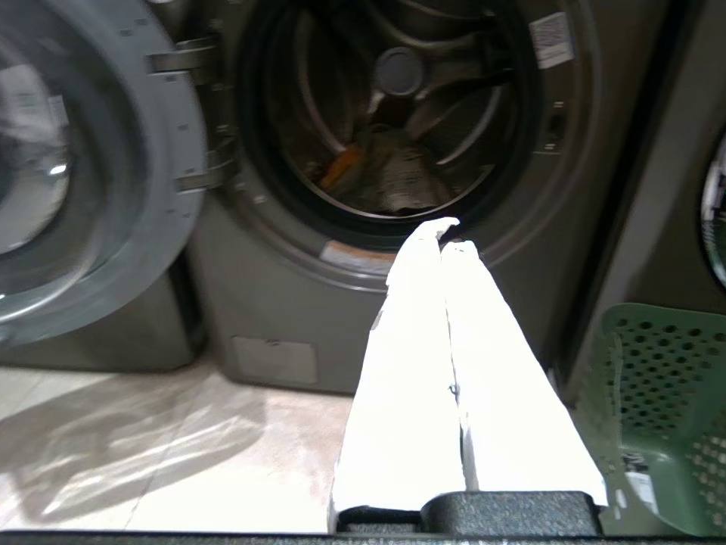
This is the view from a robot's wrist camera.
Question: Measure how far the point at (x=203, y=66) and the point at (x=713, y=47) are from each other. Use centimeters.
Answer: 63.0 centimeters

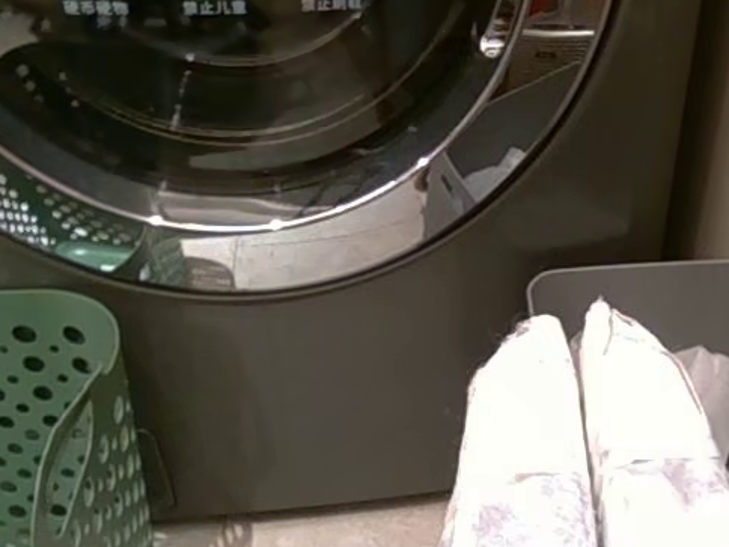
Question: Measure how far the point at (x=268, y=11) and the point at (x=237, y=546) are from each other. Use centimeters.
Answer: 51.8 centimeters

